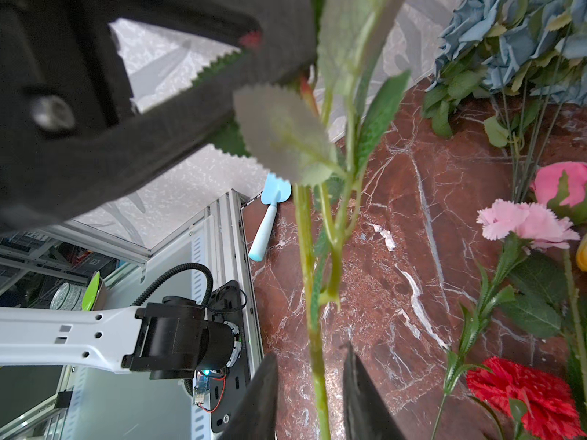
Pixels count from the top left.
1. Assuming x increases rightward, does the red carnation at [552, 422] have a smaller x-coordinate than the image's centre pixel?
no
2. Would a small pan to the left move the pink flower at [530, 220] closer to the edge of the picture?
yes
